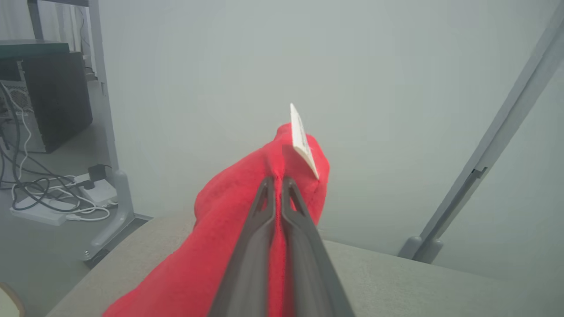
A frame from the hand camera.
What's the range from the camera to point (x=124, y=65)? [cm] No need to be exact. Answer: 52 cm or so.
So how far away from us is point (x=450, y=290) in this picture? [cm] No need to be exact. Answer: That's 35 cm.
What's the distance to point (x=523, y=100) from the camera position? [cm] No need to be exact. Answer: Point (x=523, y=100) sits about 48 cm away.
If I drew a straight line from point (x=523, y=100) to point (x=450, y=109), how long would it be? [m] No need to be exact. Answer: Roughly 0.17 m in a straight line.
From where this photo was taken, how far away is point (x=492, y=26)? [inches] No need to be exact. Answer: Approximately 16 in.
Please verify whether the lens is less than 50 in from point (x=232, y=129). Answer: Yep
